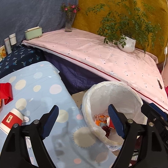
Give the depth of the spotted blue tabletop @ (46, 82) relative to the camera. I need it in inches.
About 11.7 inches.

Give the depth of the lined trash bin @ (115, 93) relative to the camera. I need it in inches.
About 13.9 inches.

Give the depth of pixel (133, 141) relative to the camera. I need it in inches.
About 1.7 inches.

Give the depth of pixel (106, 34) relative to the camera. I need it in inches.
About 18.0 inches.

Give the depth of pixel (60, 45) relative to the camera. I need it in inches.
About 18.5 inches.

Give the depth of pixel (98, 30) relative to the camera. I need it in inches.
About 22.5 inches.

